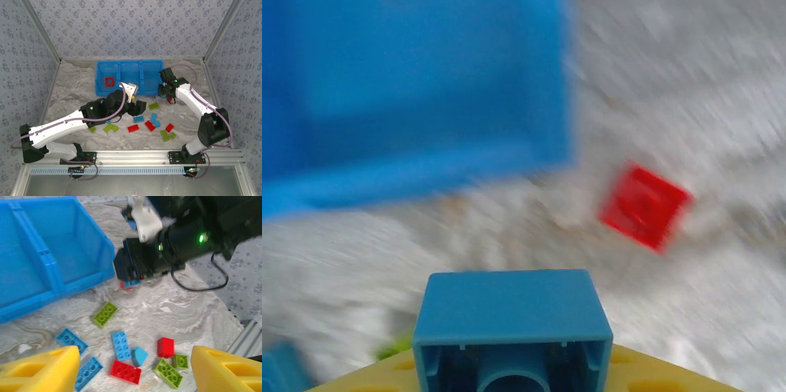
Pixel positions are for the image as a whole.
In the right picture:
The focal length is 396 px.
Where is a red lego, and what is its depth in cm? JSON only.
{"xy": [645, 205], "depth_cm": 18.6}
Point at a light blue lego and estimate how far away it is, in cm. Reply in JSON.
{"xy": [512, 359], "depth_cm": 7.0}
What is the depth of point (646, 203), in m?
0.18
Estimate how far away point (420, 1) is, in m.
0.21
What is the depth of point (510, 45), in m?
0.21
